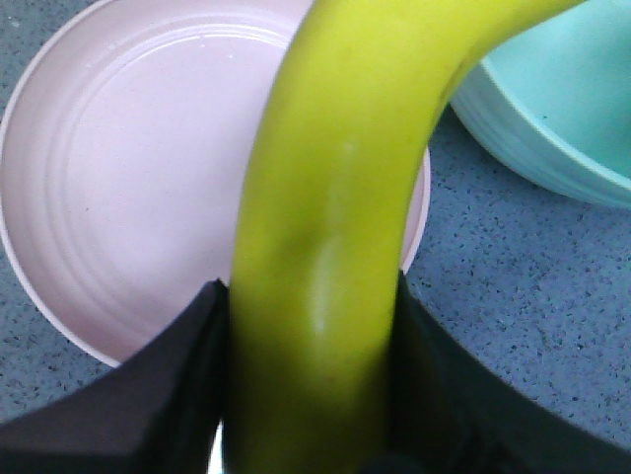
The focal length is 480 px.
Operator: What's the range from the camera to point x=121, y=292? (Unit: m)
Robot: about 0.229 m
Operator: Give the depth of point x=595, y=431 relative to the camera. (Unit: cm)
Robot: about 24.6 cm
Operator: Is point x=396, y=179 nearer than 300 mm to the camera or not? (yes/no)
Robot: yes
